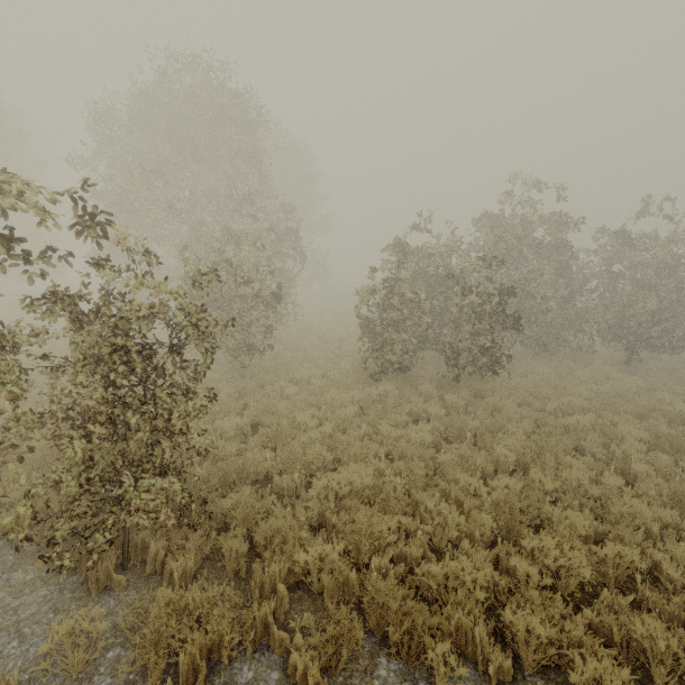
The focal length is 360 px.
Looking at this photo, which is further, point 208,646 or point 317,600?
point 317,600

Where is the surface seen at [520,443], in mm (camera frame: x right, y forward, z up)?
(3964, 8023, -2236)

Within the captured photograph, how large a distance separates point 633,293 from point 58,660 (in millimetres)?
19635

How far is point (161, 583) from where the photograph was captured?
4.39m

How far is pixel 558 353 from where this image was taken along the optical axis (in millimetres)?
16633

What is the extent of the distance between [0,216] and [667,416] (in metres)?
15.2

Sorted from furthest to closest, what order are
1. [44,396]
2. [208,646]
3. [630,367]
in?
[630,367] > [44,396] > [208,646]

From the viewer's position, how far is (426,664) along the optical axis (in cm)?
337

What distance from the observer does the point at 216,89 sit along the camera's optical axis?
47.5 ft

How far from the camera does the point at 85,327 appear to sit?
4.20 meters

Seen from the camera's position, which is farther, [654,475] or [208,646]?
[654,475]

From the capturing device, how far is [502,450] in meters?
7.33

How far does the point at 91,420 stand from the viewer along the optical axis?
4263mm

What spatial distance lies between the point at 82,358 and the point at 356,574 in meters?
4.20

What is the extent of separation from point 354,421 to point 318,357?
557 cm

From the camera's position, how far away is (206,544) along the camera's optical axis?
4550 millimetres

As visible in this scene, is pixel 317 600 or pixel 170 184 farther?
pixel 170 184

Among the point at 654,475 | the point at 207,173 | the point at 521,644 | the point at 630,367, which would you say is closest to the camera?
the point at 521,644

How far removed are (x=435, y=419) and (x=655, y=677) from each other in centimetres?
611

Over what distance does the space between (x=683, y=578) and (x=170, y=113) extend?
21.8 meters

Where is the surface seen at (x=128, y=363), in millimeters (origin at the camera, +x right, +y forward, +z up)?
(-2420, 4079, -234)

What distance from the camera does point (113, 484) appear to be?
4.53 m

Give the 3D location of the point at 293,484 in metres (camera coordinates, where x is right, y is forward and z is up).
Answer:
(-0.88, 6.54, -2.57)
